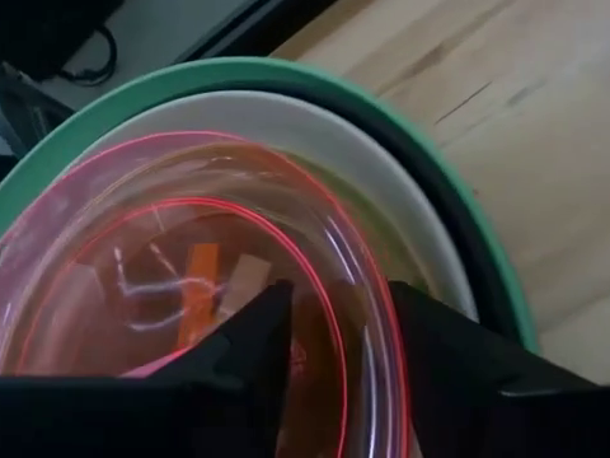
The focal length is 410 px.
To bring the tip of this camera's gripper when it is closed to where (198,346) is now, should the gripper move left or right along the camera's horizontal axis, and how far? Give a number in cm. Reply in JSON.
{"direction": "left", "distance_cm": 2.9}

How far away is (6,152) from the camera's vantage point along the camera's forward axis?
2027 mm

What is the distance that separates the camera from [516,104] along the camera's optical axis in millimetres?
160

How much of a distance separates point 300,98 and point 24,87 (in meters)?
0.213

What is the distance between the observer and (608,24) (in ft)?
0.506

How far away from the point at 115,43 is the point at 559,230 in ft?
6.924

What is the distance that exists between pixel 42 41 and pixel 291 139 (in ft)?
7.218

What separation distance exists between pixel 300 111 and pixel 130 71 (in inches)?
72.94

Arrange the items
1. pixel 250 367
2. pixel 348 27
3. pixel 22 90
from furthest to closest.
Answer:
pixel 22 90 > pixel 348 27 > pixel 250 367

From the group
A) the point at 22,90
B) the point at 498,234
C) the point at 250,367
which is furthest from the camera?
the point at 22,90

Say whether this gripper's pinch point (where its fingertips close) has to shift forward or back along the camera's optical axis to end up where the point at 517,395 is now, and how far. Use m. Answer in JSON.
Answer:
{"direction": "back", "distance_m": 0.056}

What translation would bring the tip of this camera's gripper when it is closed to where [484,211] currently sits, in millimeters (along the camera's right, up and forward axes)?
(56, 27, 43)

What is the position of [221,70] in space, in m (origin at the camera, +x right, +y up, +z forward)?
(-0.032, 0.060, 0.158)

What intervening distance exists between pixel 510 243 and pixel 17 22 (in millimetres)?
2237

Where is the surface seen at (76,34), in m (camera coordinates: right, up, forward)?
(-1.042, 0.886, 1.881)

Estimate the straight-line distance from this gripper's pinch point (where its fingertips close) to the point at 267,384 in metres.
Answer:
0.042

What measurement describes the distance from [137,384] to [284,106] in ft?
0.396

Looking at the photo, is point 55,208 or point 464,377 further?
point 55,208

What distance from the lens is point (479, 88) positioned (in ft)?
0.551

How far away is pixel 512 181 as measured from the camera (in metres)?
0.151

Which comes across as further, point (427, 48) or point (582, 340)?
point (427, 48)

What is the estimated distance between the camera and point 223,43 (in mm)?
218

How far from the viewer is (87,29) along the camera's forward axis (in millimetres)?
1891

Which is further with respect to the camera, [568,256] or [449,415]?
[568,256]

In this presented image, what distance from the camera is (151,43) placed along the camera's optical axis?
1727 mm

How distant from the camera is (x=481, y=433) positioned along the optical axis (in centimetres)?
6.2

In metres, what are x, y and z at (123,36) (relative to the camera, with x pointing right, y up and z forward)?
(-0.804, 0.856, 1.831)
